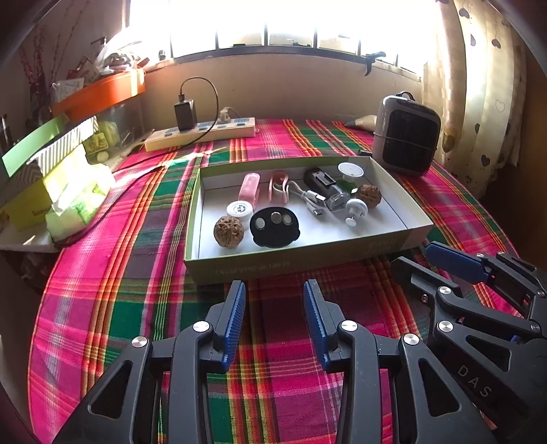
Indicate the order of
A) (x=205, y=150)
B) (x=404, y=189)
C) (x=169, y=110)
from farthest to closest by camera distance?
(x=169, y=110)
(x=205, y=150)
(x=404, y=189)

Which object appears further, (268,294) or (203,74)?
(203,74)

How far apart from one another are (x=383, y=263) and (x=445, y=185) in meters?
0.290

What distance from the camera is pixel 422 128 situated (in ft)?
0.797

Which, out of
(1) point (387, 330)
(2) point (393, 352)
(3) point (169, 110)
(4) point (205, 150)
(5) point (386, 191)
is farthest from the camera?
(3) point (169, 110)

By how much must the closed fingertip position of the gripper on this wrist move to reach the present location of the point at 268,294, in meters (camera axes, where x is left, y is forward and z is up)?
(0.004, 0.036, -0.016)

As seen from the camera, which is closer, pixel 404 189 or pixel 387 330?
pixel 387 330

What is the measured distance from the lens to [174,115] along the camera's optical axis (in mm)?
508

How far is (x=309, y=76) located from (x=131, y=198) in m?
0.547

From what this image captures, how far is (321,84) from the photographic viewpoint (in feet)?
1.613

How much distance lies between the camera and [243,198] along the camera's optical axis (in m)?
0.222

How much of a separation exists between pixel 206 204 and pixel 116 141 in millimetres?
411

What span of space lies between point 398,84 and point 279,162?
0.592 meters

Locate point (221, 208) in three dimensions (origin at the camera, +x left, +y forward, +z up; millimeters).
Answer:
(61, 238, 28)

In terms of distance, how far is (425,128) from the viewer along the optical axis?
0.792 ft

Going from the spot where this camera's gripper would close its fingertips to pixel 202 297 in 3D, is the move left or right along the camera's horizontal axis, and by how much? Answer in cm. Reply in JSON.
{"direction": "left", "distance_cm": 5.9}

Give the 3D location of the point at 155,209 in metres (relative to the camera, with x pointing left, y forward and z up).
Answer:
(0.153, 0.243, 0.029)

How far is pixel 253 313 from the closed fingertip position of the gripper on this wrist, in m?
0.040

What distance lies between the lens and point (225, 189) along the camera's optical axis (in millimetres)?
264

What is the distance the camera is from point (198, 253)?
0.187 m

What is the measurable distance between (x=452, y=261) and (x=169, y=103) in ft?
2.290

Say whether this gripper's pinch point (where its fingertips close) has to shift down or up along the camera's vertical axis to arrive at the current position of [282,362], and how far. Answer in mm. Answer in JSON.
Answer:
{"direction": "down", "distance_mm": 56}

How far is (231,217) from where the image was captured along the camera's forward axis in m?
0.197

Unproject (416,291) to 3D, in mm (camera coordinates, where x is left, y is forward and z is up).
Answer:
(-81, 95, -33)

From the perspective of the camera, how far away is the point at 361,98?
1.681 ft

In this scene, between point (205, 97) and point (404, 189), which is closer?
point (404, 189)

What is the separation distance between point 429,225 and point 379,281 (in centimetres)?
8.2
